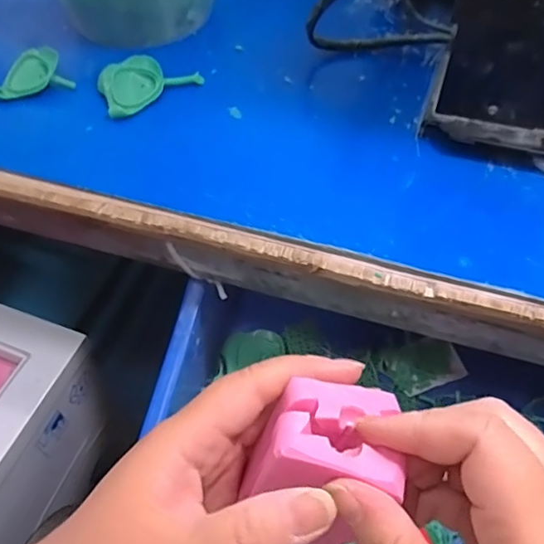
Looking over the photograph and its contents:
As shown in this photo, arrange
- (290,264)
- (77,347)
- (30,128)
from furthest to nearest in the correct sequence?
(77,347), (30,128), (290,264)

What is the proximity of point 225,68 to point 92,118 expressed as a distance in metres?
0.108

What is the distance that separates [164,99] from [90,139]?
0.205 feet

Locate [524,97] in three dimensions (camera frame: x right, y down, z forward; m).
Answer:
(0.144, -0.100, 0.318)

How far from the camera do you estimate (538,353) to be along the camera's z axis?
0.985 ft

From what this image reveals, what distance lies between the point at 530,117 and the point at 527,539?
0.840ft

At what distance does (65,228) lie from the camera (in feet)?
1.152

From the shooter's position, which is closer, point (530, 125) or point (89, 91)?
point (530, 125)

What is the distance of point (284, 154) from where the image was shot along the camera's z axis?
352mm

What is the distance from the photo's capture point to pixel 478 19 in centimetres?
29.2

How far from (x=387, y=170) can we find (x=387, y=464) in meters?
0.202

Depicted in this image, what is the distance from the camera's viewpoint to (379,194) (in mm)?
323

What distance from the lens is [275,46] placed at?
1.408 feet

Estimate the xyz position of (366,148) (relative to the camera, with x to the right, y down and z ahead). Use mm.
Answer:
(60, -79, 350)

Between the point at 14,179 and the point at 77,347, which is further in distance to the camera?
the point at 77,347

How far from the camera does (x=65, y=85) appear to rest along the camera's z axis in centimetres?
38.5

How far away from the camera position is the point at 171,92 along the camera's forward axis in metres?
0.384

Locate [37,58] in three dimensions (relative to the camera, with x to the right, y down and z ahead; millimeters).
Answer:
(-174, -158, 390)

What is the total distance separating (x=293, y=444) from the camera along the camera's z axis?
177 millimetres

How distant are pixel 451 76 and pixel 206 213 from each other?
16.3 centimetres

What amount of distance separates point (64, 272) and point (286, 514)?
3.985 feet

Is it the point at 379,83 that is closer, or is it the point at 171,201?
the point at 171,201

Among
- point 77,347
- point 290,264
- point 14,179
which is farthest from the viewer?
point 77,347
